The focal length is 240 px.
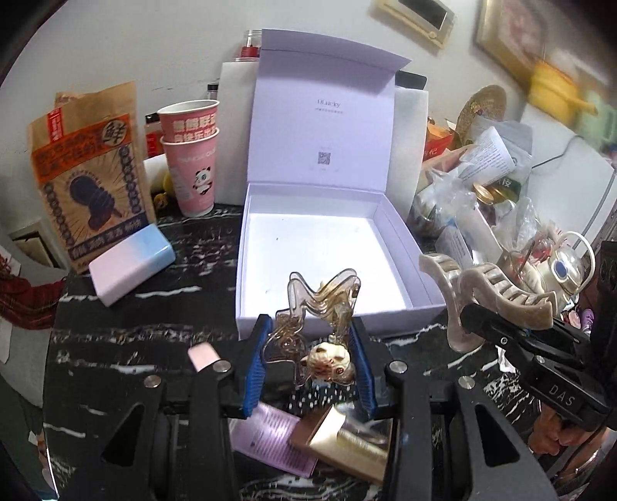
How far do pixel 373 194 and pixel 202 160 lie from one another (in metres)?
0.271

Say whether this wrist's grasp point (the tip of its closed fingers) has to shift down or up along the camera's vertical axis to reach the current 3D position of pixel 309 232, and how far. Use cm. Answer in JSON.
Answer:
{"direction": "up", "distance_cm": 7.8}

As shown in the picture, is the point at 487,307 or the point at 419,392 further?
the point at 487,307

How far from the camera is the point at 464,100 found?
52.1 cm

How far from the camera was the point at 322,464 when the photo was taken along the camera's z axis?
15.5 cm

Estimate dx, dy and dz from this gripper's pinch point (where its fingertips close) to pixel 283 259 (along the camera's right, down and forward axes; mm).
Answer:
(-31, -36, 183)

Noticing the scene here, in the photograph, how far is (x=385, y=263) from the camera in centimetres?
33.9

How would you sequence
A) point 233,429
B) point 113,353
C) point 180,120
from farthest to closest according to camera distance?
point 180,120 > point 113,353 > point 233,429

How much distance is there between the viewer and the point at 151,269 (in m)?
0.250

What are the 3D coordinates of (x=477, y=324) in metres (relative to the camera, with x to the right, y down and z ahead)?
(0.115, 0.043, 0.125)

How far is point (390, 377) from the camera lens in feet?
0.241

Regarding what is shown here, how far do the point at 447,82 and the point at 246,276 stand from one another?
2.581ft

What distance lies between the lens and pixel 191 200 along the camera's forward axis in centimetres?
32.5

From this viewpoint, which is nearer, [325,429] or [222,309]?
[325,429]

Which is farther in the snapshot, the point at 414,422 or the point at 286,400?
the point at 286,400

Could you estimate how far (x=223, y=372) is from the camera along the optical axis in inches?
2.92

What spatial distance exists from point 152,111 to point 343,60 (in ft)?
1.421

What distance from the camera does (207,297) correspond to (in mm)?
260

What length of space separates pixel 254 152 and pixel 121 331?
300 millimetres

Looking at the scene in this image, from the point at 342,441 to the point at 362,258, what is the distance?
25.2 centimetres

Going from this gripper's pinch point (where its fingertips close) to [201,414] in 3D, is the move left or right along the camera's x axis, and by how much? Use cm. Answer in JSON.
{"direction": "left", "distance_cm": 3.1}

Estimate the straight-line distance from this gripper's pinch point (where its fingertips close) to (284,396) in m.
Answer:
0.112

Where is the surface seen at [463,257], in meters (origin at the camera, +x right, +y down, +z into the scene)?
(0.232, -0.005, 0.298)

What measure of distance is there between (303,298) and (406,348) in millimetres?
200

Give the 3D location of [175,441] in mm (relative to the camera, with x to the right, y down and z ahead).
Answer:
(-42, 58, 50)

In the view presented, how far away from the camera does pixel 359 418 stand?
0.617ft

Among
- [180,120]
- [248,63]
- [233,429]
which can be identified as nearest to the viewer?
[233,429]
